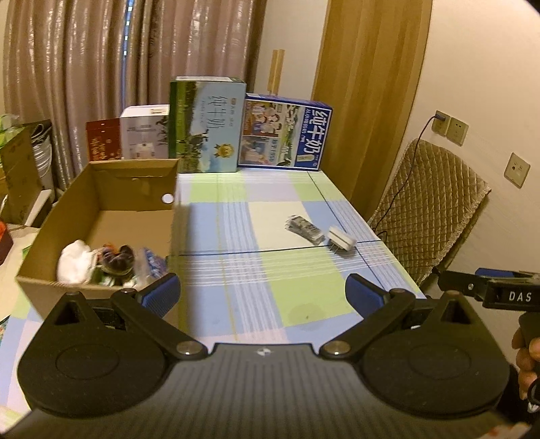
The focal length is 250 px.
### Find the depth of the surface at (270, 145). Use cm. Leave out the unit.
76.8

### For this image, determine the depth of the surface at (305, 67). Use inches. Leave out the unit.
31.7

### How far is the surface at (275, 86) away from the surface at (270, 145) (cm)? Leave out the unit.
49.7

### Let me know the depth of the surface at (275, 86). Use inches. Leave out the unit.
42.5

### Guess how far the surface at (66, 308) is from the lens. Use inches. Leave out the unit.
2.7

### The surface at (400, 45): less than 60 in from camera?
yes

